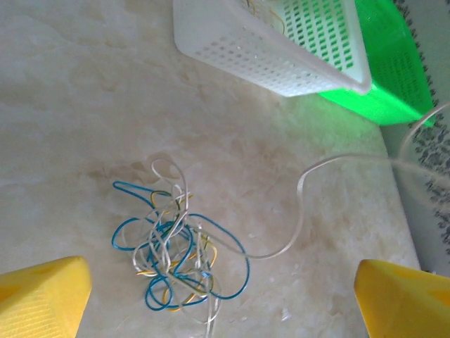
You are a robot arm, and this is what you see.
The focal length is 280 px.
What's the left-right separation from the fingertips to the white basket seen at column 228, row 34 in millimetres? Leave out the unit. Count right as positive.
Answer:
5
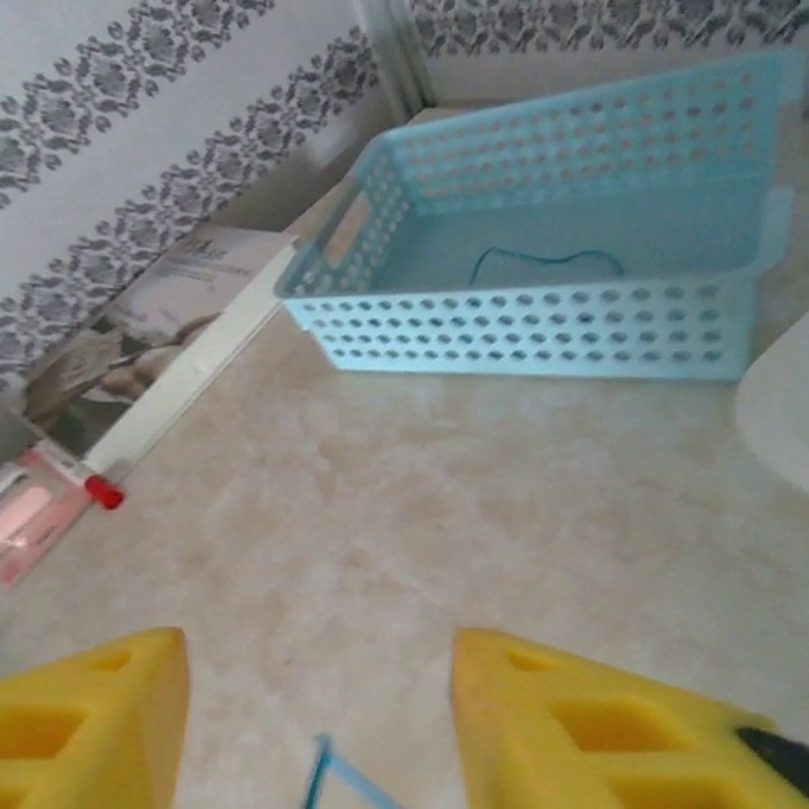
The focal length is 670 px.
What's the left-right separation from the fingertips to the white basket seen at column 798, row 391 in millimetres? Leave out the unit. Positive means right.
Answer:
171
